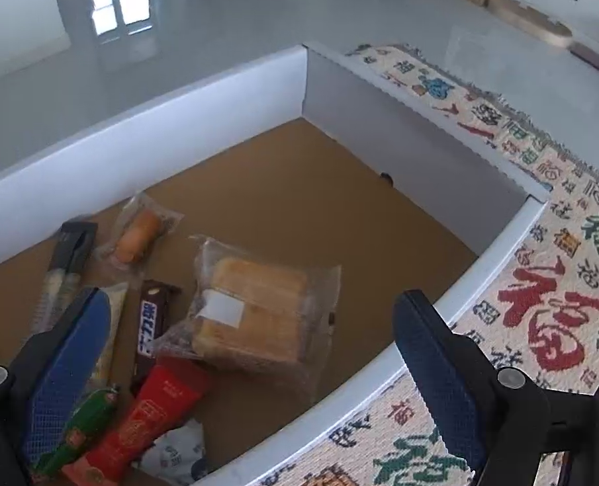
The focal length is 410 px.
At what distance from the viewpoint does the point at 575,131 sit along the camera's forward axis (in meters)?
1.414

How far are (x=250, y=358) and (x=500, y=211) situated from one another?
244 millimetres

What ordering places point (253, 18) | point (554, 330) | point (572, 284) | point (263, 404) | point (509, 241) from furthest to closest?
1. point (253, 18)
2. point (572, 284)
3. point (554, 330)
4. point (263, 404)
5. point (509, 241)

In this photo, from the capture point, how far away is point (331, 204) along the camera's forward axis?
0.414 metres

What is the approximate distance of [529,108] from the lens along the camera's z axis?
4.860ft

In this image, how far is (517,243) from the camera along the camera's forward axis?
27.4 centimetres

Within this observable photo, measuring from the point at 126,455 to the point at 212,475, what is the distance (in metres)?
0.101

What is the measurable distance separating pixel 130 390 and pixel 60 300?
106 millimetres

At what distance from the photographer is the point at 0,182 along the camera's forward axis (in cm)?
28.5

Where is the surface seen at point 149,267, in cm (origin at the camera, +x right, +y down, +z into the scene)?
(-13.6, 2.5, 35.5)

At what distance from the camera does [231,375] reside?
1.003 feet

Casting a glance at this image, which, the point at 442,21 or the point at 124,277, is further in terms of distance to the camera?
the point at 442,21

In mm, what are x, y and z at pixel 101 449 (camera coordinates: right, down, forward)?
(-130, 151, 237)

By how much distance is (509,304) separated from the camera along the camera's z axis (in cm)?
35.6

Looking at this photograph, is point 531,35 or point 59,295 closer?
point 59,295

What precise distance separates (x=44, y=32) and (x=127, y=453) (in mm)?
1999

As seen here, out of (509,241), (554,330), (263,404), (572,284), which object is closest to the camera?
(509,241)

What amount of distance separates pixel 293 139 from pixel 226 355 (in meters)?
0.286

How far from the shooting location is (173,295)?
0.339 metres

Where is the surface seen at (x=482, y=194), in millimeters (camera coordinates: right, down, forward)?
(166, -39, 342)

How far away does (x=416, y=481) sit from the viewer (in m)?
0.265

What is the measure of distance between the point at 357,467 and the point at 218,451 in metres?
0.102

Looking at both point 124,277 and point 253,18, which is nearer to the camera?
point 124,277
